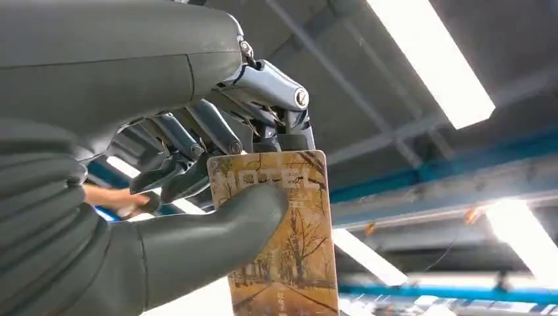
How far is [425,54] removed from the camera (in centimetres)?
130.7

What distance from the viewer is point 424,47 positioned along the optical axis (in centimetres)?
128.6

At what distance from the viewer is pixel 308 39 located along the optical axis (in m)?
1.690

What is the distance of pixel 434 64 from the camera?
1334mm
